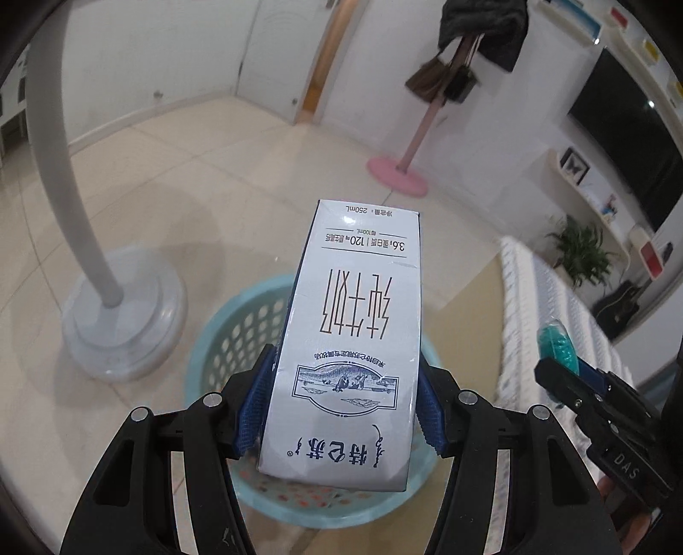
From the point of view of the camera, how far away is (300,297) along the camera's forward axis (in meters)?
0.112

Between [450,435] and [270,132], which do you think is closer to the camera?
[450,435]

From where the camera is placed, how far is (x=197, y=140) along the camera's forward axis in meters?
1.045

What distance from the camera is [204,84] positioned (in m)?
1.297

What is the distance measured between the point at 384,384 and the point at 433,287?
2.828ft

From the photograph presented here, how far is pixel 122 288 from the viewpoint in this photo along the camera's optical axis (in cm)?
46.9

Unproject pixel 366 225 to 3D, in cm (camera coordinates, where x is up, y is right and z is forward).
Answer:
(2.9, 1.3, 13.4)

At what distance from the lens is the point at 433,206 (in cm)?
129.5

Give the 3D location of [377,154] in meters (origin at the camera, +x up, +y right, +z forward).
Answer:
(0.788, 0.221, 1.483)

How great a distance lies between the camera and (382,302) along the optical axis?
0.111 metres

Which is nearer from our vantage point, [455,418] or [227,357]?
[455,418]

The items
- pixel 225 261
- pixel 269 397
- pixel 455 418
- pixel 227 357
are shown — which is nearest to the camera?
pixel 455 418

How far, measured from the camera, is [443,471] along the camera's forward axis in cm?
20.0

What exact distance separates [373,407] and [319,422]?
21 millimetres

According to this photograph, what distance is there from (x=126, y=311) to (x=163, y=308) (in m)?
0.097

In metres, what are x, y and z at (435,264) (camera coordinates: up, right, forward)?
(0.071, 0.368, 0.988)

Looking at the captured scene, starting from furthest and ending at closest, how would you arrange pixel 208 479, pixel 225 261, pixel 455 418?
pixel 225 261 → pixel 455 418 → pixel 208 479

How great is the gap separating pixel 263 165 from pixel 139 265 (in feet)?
2.356

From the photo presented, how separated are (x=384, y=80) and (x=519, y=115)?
0.804 metres

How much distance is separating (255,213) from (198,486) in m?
0.895

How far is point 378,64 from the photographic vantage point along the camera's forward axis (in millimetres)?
1139

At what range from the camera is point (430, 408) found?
0.077 m

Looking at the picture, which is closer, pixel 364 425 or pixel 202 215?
pixel 364 425

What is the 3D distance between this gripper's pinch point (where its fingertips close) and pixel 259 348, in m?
0.264

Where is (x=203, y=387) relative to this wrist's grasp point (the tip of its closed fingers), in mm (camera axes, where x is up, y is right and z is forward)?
(-62, -126, 72)

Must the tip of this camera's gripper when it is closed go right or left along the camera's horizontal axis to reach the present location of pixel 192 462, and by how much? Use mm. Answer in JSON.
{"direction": "left", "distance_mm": 37}

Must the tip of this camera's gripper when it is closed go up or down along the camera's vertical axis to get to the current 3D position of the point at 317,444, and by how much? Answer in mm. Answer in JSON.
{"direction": "down", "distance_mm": 23}
